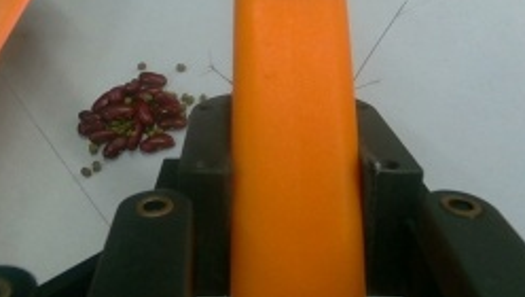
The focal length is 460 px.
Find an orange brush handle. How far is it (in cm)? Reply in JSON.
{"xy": [297, 278], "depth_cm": 7.4}
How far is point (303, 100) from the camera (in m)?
0.09
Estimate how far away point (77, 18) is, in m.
0.28
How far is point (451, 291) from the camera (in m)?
0.06
